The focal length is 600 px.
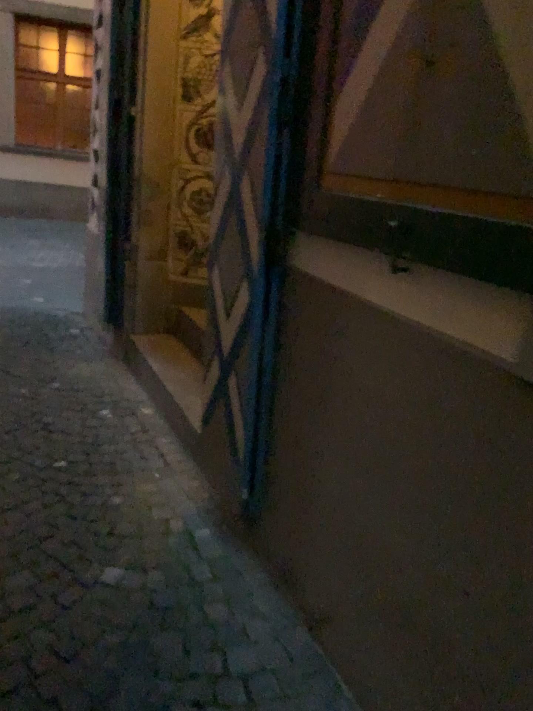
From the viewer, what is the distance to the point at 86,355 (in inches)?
148

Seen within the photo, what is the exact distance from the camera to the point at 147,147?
129 inches

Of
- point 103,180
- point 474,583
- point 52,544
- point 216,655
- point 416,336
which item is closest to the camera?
point 474,583

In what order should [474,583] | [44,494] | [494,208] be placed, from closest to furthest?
[494,208] → [474,583] → [44,494]

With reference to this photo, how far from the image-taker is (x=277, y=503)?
186 centimetres

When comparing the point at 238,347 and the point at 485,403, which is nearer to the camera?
the point at 485,403

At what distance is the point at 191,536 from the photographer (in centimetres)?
208

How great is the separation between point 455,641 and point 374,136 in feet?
3.40

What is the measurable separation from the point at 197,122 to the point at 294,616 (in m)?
2.63

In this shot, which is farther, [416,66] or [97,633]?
[97,633]

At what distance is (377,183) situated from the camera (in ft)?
4.22

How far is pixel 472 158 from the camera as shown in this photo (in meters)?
1.04

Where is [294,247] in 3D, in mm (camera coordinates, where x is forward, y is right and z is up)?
(1659, 80, 279)

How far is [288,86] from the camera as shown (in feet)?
5.06

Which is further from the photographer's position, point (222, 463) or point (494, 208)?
point (222, 463)

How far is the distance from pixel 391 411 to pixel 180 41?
2687mm

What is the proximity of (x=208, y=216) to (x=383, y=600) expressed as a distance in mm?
2529

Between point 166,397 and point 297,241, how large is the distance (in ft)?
5.03

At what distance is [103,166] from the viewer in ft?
11.0

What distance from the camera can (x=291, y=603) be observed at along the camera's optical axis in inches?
69.8

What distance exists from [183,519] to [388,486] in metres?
1.08

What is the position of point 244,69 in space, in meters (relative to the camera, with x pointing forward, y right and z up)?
(1.65, -0.06, 0.77)

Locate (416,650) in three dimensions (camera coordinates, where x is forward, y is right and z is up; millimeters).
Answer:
(1266, 320, -641)
